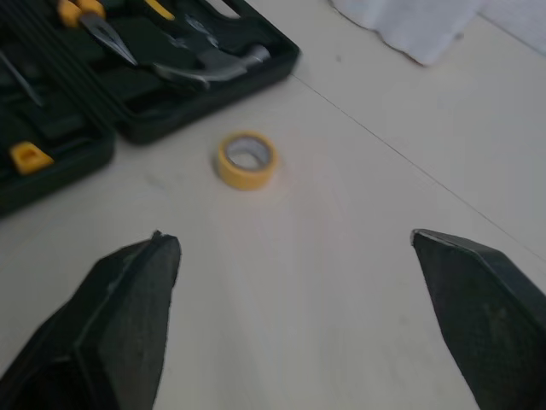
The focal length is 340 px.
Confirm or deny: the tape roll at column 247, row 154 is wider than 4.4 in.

no

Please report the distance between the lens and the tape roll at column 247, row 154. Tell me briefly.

Estimated at 11.1 in.

